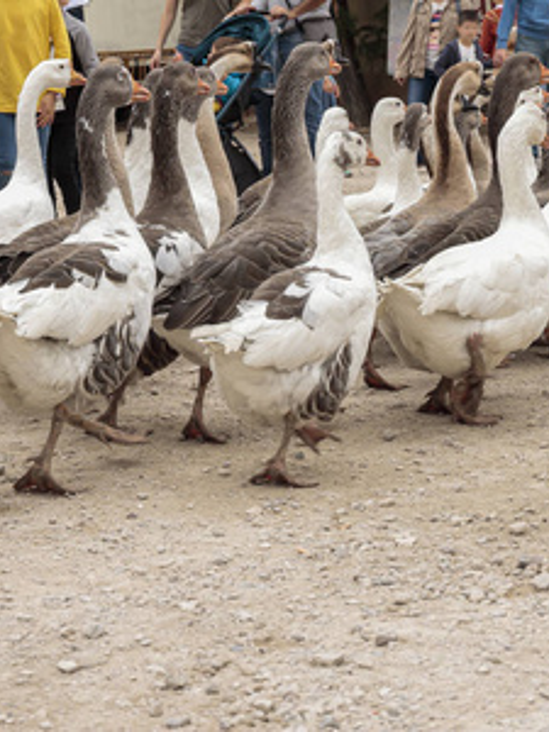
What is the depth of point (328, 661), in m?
3.785
